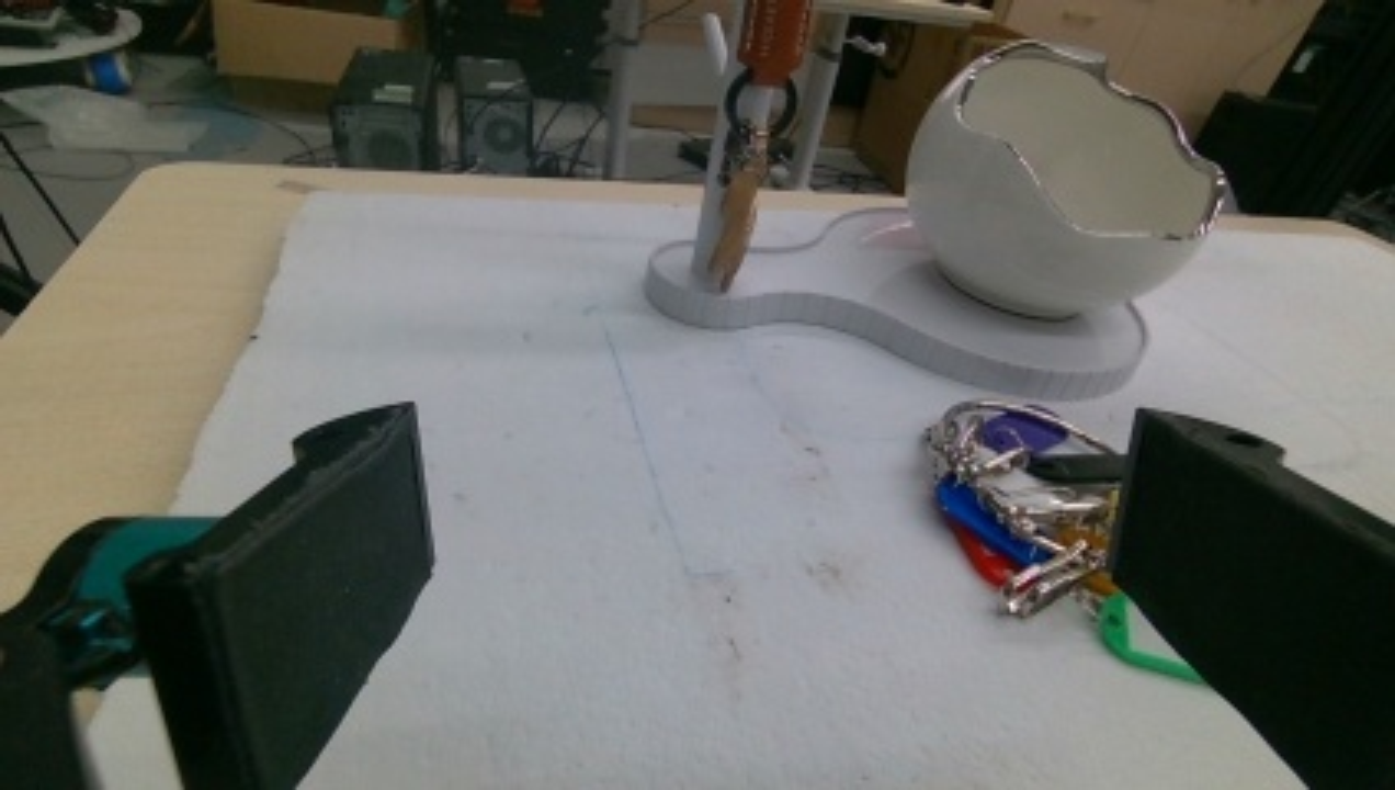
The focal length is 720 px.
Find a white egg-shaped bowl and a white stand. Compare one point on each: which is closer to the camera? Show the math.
White egg-shaped bowl: pixel (1024, 205), depth ≈ 29.0 cm
White stand: pixel (853, 284), depth ≈ 33.5 cm
Compare the depths: 29.0 < 33.5
Closer: white egg-shaped bowl
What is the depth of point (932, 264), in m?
0.369
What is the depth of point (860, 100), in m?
2.654
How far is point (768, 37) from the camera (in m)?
0.247
